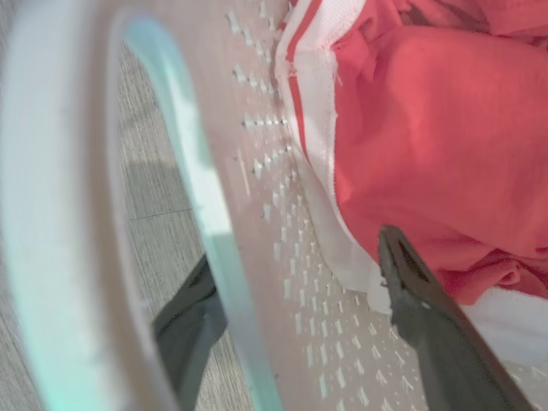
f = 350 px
point (382, 148) camera range (m): 0.13
distance from camera to point (358, 139) (m): 0.13
foreground pick, point (353, 109) vs point (130, 141): point (353, 109)
viewer distance to point (425, 241) (m): 0.14
